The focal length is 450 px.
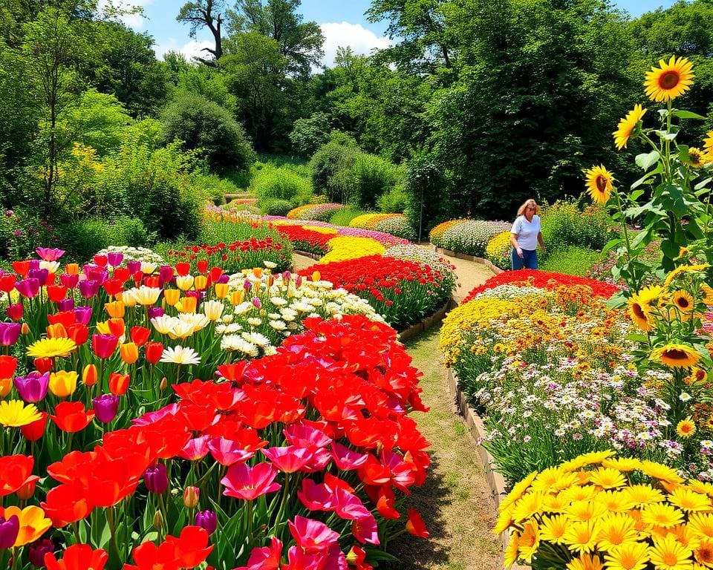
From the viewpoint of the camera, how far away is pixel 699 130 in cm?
2512

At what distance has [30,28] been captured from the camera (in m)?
8.77

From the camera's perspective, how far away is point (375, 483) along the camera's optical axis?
1.68m

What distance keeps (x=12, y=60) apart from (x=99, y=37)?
1739 millimetres

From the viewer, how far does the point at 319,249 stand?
13.4m

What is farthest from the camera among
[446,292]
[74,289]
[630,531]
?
[446,292]

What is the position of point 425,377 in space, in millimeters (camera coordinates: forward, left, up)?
(5324, -821, -1093)

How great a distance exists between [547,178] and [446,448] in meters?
16.2

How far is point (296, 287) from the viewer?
174 inches

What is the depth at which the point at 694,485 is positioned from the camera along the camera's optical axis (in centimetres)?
149

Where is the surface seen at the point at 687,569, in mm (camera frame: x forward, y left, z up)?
(1159, -852, -733)

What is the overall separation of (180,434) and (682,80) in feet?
9.76

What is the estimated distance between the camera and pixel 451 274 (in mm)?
8531

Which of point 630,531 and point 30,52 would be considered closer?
point 630,531

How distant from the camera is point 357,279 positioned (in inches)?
255

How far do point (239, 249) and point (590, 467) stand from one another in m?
8.04

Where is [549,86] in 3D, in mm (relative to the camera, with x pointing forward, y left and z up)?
(17625, -7572, 7776)

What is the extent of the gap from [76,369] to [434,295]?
231 inches

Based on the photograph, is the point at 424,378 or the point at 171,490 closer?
the point at 171,490

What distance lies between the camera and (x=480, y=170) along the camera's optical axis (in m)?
18.5

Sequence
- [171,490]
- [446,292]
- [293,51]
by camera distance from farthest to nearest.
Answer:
[293,51], [446,292], [171,490]

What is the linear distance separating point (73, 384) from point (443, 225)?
52.9 feet

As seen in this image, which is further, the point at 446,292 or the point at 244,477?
the point at 446,292
